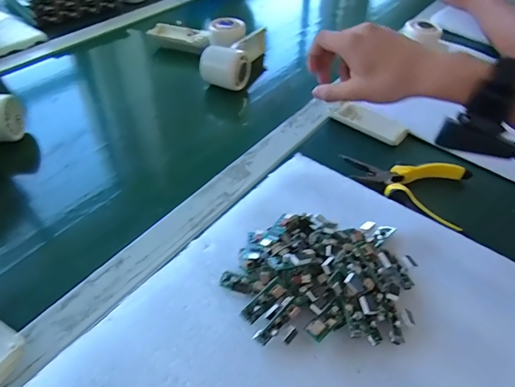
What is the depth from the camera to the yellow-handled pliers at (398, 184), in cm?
42.4
